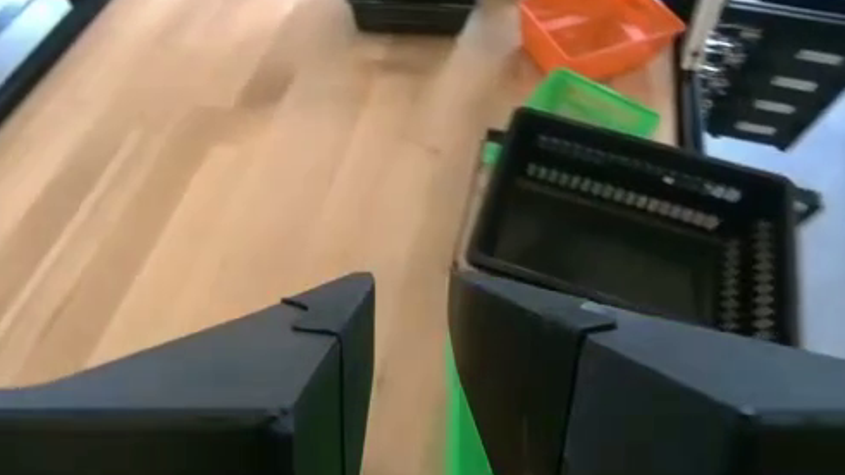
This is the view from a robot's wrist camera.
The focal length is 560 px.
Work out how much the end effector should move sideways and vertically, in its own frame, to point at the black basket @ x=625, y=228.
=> 17.5cm right, 8.8cm down
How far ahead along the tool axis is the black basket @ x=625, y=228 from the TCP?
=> about 25.5cm
